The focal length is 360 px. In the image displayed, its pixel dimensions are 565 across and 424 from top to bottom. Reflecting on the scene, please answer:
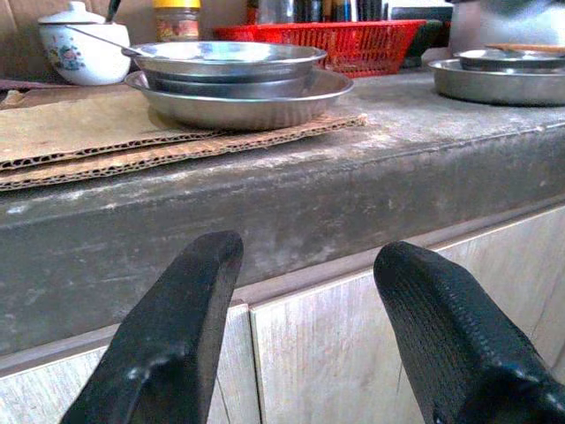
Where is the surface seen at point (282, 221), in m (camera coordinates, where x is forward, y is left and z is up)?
(0.228, 0.002, -0.005)

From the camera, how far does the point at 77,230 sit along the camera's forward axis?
0.181 meters

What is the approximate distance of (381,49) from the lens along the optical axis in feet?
1.961

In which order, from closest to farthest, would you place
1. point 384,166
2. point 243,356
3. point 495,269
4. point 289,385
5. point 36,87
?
1. point 384,166
2. point 243,356
3. point 289,385
4. point 495,269
5. point 36,87

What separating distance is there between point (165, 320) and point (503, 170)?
312 millimetres

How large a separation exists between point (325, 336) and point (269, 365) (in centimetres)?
4.9

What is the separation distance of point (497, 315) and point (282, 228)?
0.170 metres

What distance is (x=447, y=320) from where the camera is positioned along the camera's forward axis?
6.7 cm

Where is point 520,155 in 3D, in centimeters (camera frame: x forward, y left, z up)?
(29.6, -19.3, 4.8)

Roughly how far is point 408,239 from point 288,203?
0.380 ft

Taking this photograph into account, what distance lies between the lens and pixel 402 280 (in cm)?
8.9

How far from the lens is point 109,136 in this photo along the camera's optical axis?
25.8cm

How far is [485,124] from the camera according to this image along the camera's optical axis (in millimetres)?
304

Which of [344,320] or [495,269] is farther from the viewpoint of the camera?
[495,269]

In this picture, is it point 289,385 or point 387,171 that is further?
point 289,385

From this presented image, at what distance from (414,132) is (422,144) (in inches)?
1.18

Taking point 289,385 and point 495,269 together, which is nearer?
point 289,385

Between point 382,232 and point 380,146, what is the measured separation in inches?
2.51

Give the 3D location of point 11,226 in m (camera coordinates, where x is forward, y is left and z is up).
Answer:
(0.170, 0.130, -0.006)

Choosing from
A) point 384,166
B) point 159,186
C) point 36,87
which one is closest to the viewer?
point 159,186

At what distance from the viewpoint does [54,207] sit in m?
0.181

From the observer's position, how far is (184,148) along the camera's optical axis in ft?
0.754

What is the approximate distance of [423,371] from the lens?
0.076 meters
